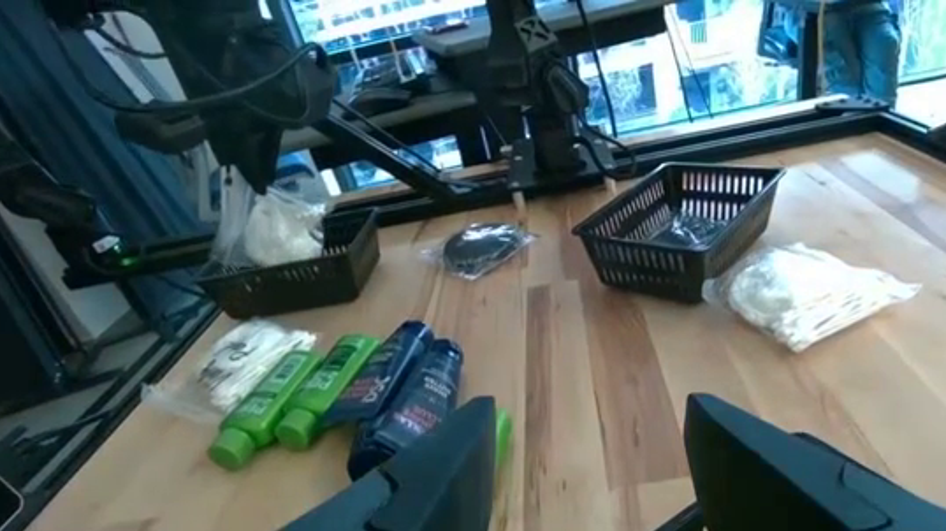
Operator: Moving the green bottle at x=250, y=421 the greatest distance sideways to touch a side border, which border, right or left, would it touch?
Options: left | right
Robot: right
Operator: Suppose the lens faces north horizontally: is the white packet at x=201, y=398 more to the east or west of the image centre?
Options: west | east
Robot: west
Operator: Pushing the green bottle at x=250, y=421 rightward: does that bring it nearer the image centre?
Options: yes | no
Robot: yes
